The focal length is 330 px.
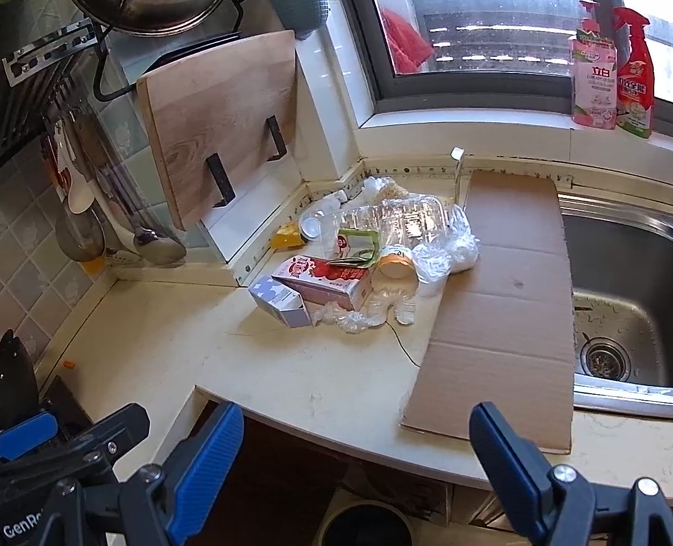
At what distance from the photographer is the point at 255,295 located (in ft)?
1.467

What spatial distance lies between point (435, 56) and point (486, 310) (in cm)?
61.2

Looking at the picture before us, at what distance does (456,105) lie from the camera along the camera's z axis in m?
0.623

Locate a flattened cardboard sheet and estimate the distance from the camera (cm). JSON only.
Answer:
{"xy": [506, 311], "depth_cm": 33.4}

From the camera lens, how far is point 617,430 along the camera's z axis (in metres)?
0.195

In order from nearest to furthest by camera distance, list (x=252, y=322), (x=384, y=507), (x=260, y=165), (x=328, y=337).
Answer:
(x=328, y=337)
(x=252, y=322)
(x=260, y=165)
(x=384, y=507)

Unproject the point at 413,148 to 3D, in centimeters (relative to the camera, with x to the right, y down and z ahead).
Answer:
(15.4, -25.9, 63.3)

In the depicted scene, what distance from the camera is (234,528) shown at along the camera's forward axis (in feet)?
1.574

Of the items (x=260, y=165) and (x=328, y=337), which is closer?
(x=328, y=337)

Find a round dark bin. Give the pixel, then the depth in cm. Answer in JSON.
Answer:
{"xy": [366, 542], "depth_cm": 69.5}

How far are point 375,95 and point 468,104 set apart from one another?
219mm

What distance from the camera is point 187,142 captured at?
35.8cm

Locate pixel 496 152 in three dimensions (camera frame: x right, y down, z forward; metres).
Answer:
(0.301, -0.243, 0.554)

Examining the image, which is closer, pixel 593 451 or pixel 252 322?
pixel 593 451

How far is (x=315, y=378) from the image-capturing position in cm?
35.5

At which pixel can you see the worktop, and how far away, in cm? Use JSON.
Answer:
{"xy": [334, 392], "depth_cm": 33.4}

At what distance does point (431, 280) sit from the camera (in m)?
0.349

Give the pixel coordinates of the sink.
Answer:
(640, 311)

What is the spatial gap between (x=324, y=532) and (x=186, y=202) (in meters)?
0.764

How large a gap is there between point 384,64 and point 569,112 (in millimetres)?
426

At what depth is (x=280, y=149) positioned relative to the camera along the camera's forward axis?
53.3 centimetres
